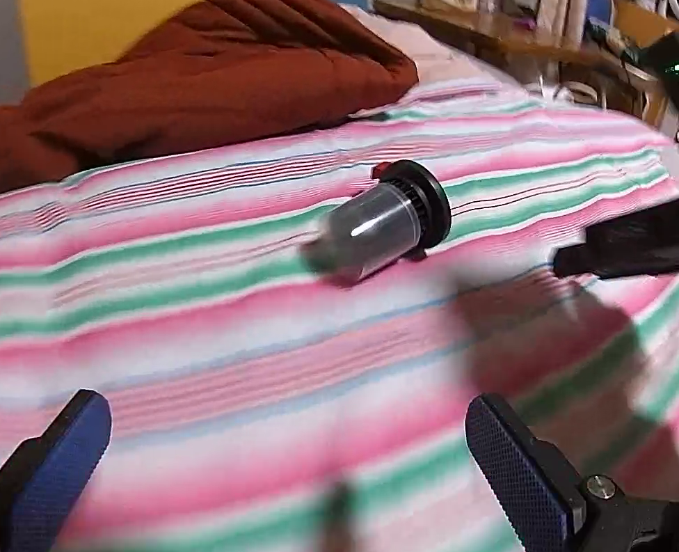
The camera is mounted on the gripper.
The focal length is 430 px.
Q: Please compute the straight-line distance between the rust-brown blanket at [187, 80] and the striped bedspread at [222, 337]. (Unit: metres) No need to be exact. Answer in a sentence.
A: The vector from the rust-brown blanket at [187, 80] to the striped bedspread at [222, 337] has a length of 0.26 m.
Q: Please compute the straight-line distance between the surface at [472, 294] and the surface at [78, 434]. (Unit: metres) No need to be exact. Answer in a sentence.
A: The vector from the surface at [472, 294] to the surface at [78, 434] has a length of 0.22 m.
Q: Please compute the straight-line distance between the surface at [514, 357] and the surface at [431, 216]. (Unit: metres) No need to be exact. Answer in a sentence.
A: The vector from the surface at [514, 357] to the surface at [431, 216] has a length of 0.09 m.
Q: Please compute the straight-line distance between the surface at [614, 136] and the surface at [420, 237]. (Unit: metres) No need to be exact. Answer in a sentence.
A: The vector from the surface at [614, 136] to the surface at [420, 237] has a length of 0.46 m.
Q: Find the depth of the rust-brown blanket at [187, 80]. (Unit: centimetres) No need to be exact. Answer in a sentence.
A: From where the picture was taken, the rust-brown blanket at [187, 80] is about 34 cm away.
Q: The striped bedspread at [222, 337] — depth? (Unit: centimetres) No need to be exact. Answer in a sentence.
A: The striped bedspread at [222, 337] appears at a camera distance of 20 cm.
